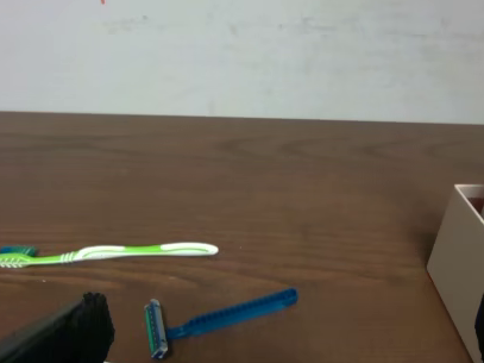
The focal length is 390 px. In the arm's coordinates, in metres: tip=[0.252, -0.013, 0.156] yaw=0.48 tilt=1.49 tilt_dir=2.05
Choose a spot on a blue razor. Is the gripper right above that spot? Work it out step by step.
Blue razor: at (259, 307)
Where the gripper would land: below the image
Error right in the image ≈ -0.007 m
Error up in the image ≈ 0.142 m
Image right, in the arm's axes = (cos(yaw), sin(yaw)) = (cos(0.48), sin(0.48)) = (0.887, 0.462)
Image up, in the arm's axes = (-sin(yaw), cos(yaw)) = (-0.462, 0.887)
Move = error right × image right + error up × image up = -0.007 × (0.887, 0.462) + 0.142 × (-0.462, 0.887) = (-0.072, 0.123) m
Goal = tip + move = (0.252, -0.013) + (-0.072, 0.123) = (0.180, 0.110) m
Distance to move = √((-0.072)² + 0.123²) = 0.143 m
Lined up (within 0.02 m)? 0.143 ≥ 0.02, so no
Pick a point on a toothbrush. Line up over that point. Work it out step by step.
Toothbrush: at (18, 256)
Where the gripper would land: below the image
Error right in the image ≈ -0.218 m
Error up in the image ≈ 0.182 m
Image right, in the arm's axes = (cos(yaw), sin(yaw)) = (cos(0.48), sin(0.48)) = (0.887, 0.462)
Image up, in the arm's axes = (-sin(yaw), cos(yaw)) = (-0.462, 0.887)
Move = error right × image right + error up × image up = -0.218 × (0.887, 0.462) + 0.182 × (-0.462, 0.887) = (-0.277, 0.061) m
Goal = tip + move = (0.252, -0.013) + (-0.277, 0.061) = (-0.025, 0.048) m
Distance to move = √((-0.277)² + 0.061²) = 0.284 m
Lined up to begin with (within 0.02 m)? 0.284 ≥ 0.02, so no
